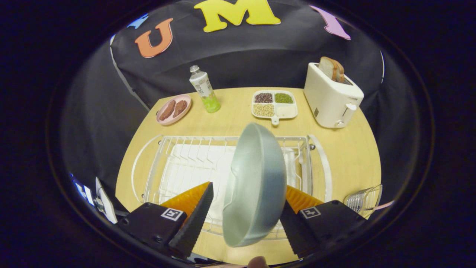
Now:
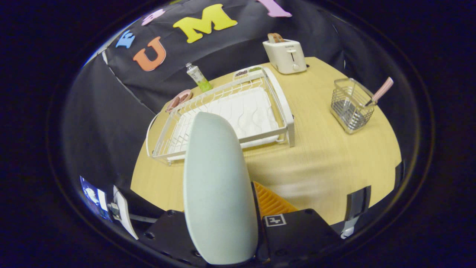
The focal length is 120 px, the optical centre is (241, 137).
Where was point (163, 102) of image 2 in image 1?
[156, 95]
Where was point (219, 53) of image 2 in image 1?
[242, 55]
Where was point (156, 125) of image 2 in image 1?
[144, 131]
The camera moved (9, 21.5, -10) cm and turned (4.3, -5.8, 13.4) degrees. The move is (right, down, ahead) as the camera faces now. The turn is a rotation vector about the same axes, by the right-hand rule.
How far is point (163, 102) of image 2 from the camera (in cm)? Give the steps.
Same point in image 1: (156, 95)
Lens distortion: too large to triangulate
Estimated depth ≈ 85.2 cm
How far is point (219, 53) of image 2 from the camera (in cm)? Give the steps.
Same point in image 1: (242, 55)
Lens distortion: too large to triangulate
Estimated depth ≈ 56.4 cm
